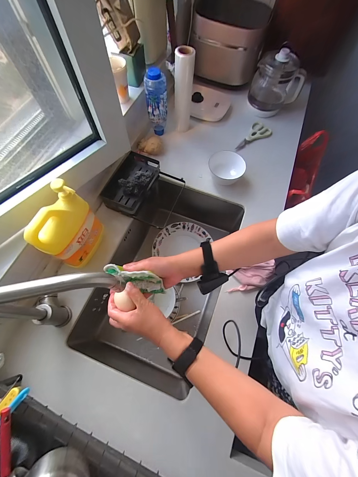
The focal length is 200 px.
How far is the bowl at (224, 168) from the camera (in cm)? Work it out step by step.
Endpoints: (208, 167), (246, 167)
Real span ≈ 13.4 cm
Span in the image = 246 - 208 = 38 px
Depth = focal length · real span / span in the image = 200 · 13.4 / 38 = 70.5 cm
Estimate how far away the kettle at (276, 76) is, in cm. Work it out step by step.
Endpoints: (247, 100), (299, 64)
Real span ≈ 25.7 cm
Span in the image = √((299 - 247)² + (100 - 64)²) = 63 px
Depth = focal length · real span / span in the image = 200 · 25.7 / 63 = 81.6 cm
